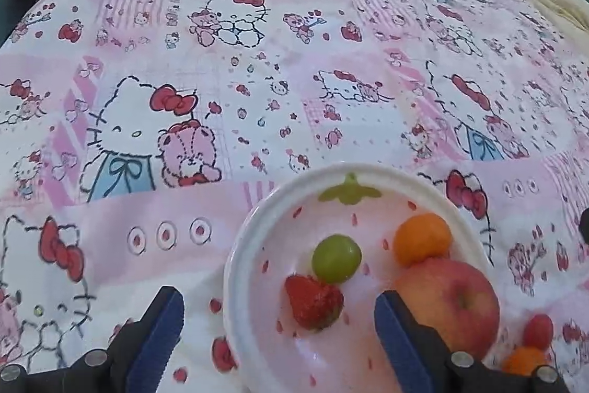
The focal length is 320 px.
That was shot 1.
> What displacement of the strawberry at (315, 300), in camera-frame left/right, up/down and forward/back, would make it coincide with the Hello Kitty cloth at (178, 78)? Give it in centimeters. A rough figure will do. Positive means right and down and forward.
-11, -17, +9
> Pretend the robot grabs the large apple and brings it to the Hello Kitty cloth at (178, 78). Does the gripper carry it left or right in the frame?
left
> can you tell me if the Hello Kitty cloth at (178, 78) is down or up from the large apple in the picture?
up
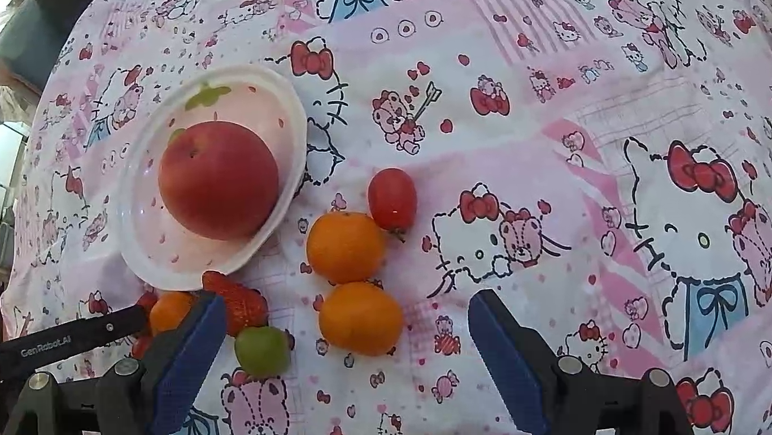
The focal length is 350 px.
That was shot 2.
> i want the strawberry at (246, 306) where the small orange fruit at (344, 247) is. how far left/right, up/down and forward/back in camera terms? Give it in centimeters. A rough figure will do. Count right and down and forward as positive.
+6, -4, -1
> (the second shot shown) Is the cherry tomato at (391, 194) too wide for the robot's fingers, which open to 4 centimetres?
Nope.
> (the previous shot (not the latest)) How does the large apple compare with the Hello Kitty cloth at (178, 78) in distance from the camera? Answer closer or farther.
closer
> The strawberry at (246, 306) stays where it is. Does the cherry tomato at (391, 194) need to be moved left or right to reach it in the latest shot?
left
